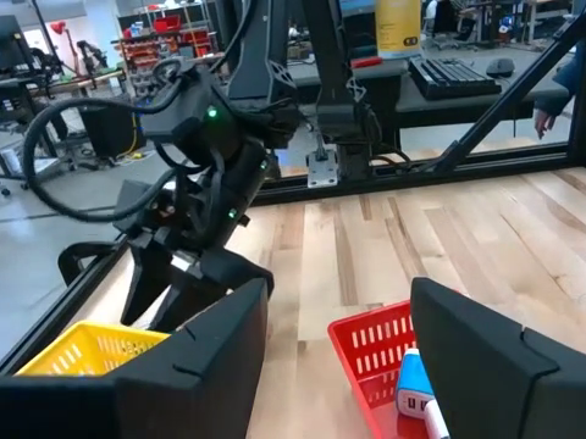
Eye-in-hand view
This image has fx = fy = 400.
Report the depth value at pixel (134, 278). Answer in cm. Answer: 38.1 cm
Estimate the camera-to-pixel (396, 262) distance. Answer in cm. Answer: 46.1 cm
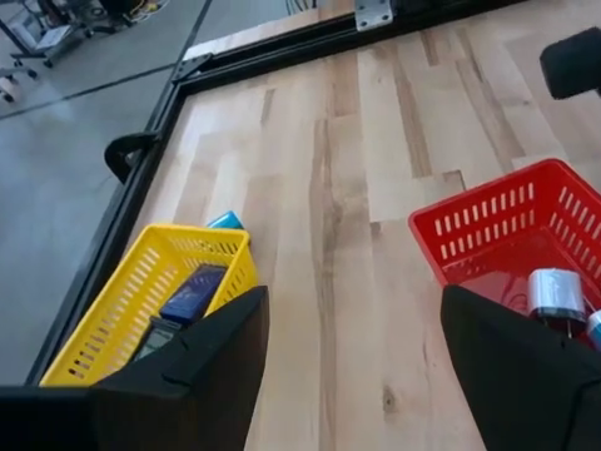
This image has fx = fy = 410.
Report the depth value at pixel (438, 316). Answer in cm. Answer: 28.3 cm
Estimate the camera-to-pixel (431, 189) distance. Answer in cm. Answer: 35.8 cm
